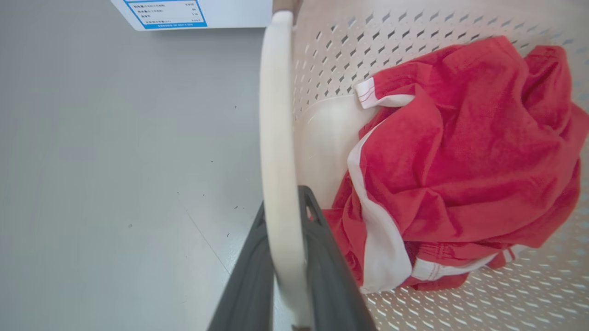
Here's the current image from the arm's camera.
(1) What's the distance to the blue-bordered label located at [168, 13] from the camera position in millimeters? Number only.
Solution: 230
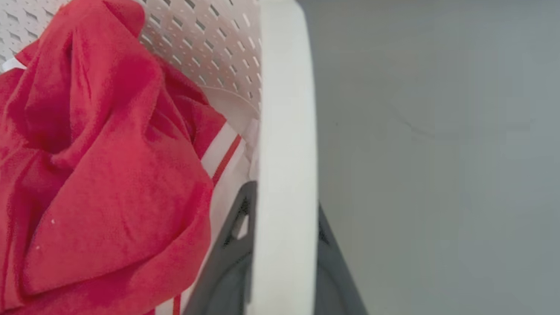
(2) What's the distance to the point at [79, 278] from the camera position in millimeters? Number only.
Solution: 141
